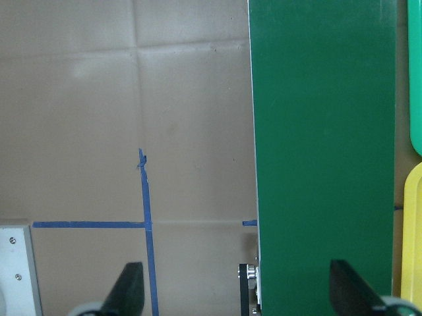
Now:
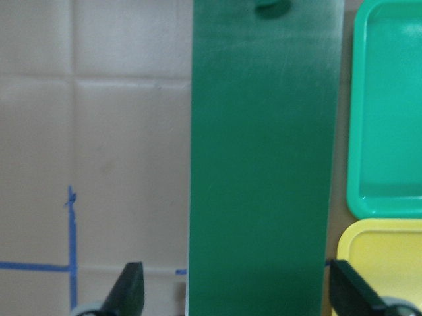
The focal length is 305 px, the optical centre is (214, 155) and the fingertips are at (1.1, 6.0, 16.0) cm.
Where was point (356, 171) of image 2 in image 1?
[418, 110]
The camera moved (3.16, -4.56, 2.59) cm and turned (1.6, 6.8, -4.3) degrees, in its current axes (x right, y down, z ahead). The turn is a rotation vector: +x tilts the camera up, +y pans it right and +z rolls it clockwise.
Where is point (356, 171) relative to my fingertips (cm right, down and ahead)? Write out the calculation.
Match in image 1: (418, 110)
Lens distortion: small
With the camera's turn undone = (418, 110) rotated by (-1.6, -6.8, 4.3) degrees = (371, 134)
Disparity in y = 134 - 171 = -37 px
Pixels from centre = 134 - 155 = -21 px
Depth = (focal length * move down - pixels from centre * move ahead) / disparity = (305 * (-4.56) - (-21) * 2.59) / (-37) = (-1390.8 - (-54.39)) / (-37) = -1336.41 / (-37) = 36.1 cm
Right of the camera = (x - centre x) * depth / focal length = (356 - 214) * 36.1 / 305 = 16.8 cm
Down from the camera = (y - centre y) * depth / focal length = (171 - 155) * 36.1 / 305 = 1.9 cm
From the fingertips = (right, down, depth) - fingertips = (16.8, 1.9, 36.1) - (1.1, 6.0, 16.0) = (15.7, -4.1, 20.1) cm
Between the fingers? no
